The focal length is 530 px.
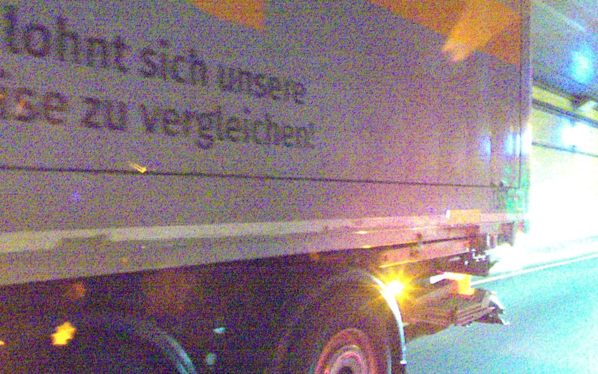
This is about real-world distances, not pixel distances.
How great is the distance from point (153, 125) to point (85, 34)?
438 mm

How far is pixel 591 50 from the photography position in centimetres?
1345

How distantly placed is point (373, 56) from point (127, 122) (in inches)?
65.5

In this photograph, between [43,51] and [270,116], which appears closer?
[43,51]

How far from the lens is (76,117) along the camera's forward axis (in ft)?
5.16

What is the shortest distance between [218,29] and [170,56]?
0.21m

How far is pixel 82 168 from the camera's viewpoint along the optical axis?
1562 millimetres

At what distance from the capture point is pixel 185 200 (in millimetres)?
1878

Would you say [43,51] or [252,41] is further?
[252,41]

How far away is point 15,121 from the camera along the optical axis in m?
1.40

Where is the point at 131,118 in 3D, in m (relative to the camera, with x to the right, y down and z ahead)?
(-0.57, -0.22, 1.75)

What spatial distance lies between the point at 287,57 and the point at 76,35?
1.09 m

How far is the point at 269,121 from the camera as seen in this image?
7.29 feet

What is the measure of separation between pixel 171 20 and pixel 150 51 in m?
0.16

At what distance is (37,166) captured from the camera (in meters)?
1.43

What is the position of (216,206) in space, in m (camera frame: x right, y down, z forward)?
(-0.32, 0.07, 2.00)

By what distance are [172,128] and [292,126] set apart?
642 millimetres

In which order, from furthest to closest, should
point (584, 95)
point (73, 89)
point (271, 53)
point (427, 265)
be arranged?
point (584, 95), point (427, 265), point (271, 53), point (73, 89)

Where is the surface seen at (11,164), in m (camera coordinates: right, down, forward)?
(-0.82, -0.06, 1.42)

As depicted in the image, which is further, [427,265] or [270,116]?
[427,265]

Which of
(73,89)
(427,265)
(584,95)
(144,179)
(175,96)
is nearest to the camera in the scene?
(73,89)

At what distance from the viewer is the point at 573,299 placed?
863 cm

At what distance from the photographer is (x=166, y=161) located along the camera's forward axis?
1.80 metres
